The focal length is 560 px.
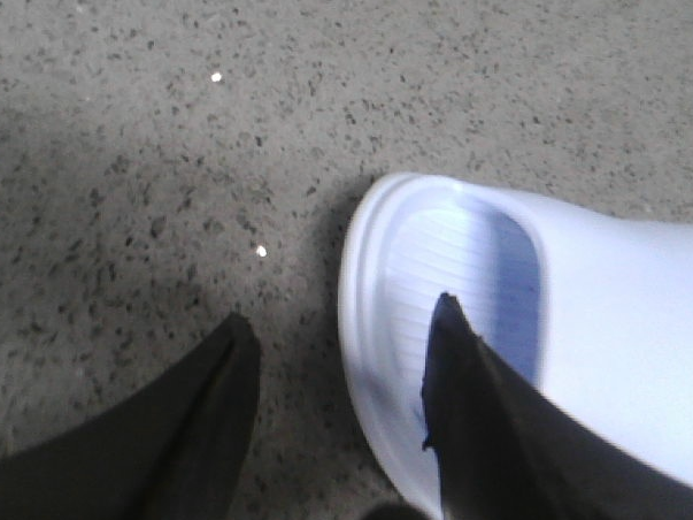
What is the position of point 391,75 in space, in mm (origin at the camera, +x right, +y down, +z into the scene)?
(15, -62, 187)

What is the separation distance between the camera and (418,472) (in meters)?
0.142

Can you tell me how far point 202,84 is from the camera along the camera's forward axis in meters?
0.158

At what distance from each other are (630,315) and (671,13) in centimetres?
19.8

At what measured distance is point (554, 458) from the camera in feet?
0.241

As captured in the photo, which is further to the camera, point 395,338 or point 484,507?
point 395,338

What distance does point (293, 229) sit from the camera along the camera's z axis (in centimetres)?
16.3

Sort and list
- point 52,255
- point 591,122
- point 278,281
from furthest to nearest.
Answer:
point 591,122
point 278,281
point 52,255

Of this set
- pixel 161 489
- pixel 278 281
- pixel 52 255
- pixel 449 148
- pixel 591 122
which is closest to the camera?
pixel 161 489

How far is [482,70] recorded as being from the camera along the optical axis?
0.206 m

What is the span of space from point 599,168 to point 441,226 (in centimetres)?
10.2

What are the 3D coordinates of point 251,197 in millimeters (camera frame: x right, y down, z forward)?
(-27, -18, 159)

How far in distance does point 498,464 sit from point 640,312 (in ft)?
0.271

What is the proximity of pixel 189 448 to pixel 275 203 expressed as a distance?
0.305ft

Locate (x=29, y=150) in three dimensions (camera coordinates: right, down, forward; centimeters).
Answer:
(-7.6, -2.7, 13.7)

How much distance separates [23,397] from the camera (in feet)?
0.423

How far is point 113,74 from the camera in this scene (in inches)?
5.84

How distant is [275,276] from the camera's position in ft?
0.520

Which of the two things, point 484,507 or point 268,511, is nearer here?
point 484,507

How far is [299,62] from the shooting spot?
0.568 ft

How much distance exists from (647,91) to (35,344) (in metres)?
0.252

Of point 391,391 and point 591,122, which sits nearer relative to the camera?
point 391,391

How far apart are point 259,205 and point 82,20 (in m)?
0.066
